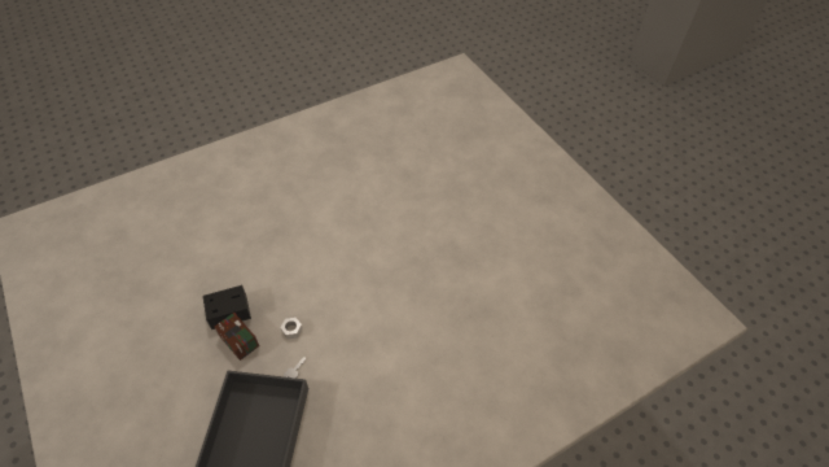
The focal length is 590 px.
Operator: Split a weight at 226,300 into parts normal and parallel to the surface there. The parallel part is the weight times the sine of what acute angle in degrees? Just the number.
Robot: 1
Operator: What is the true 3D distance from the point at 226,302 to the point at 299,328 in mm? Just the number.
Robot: 140
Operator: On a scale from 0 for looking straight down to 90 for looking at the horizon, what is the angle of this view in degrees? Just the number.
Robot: 37
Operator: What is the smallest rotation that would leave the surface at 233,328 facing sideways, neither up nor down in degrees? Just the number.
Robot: 90
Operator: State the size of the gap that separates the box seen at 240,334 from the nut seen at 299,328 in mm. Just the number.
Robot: 45
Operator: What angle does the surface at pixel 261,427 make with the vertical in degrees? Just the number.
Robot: 90
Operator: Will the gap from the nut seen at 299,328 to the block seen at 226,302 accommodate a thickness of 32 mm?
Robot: Yep
